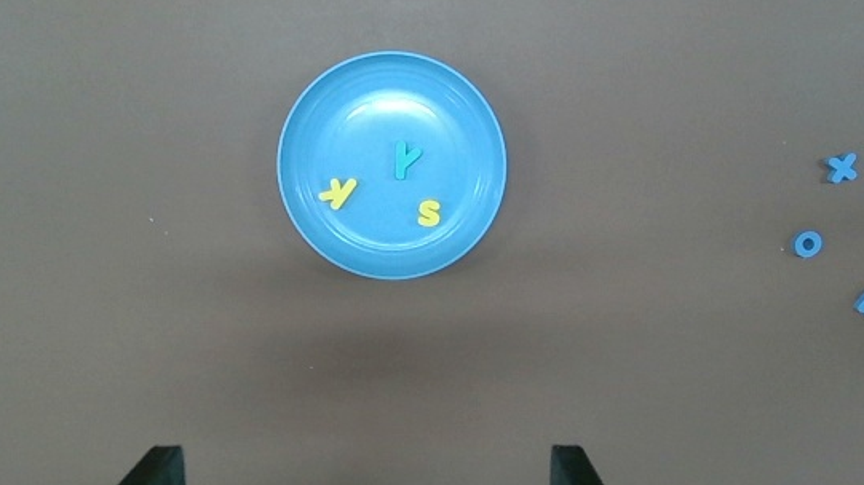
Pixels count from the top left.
Width of the blue plate near [392, 158] greater than 30 centimetres? No
distance camera the blue plate near [392, 158] 55.4 centimetres
